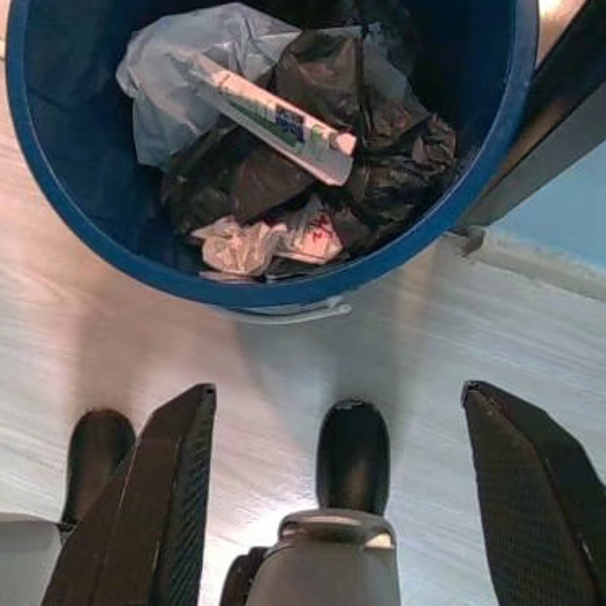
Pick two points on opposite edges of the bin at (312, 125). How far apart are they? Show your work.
Physical size: about 27.4 cm
Edges: (15, 125), (516, 125)
Apparent size = 516 - 15 = 501 px
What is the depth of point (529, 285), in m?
0.620
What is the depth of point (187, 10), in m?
0.493
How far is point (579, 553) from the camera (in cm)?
7.1
